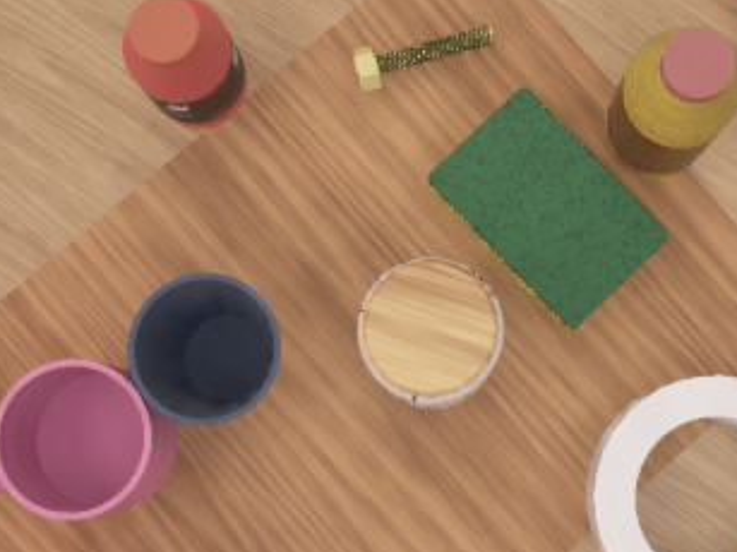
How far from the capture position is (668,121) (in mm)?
769

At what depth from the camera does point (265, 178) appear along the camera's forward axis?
897 mm

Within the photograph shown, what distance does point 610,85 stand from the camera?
89.4cm

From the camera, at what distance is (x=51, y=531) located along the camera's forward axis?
88.6 centimetres

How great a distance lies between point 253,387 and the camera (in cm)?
88.4

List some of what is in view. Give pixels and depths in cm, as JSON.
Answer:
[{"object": "sponge", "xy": [546, 210], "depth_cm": 85.5}, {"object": "mug", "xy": [73, 445], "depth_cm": 88.5}]

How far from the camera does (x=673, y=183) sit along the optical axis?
88.8cm

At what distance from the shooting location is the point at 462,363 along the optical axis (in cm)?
74.1
